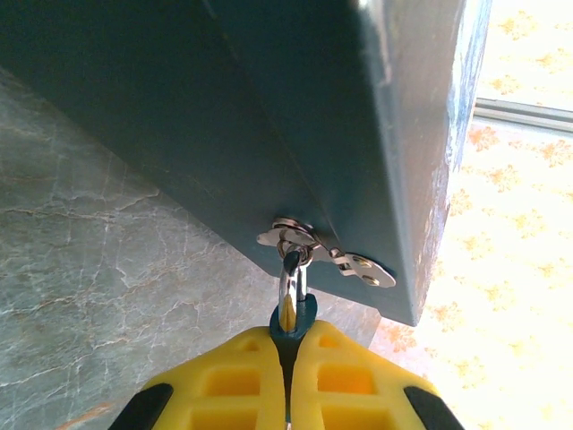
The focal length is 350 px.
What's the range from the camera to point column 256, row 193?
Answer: 83mm
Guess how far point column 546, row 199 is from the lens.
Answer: 631mm
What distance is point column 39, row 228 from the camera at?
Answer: 101mm
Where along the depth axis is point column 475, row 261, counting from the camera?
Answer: 649mm
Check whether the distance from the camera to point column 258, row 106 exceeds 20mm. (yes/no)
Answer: yes
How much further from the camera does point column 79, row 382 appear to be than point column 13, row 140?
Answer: 42mm
